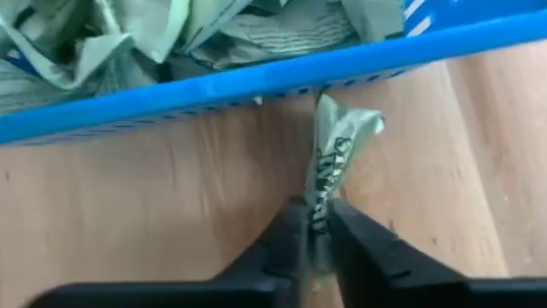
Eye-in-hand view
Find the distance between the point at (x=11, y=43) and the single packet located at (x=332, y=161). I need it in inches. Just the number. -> 3.9
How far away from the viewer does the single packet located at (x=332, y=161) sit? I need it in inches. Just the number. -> 3.6
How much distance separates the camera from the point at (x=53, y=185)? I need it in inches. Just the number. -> 4.1
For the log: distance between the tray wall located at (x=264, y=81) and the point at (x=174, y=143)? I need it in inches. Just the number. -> 2.1
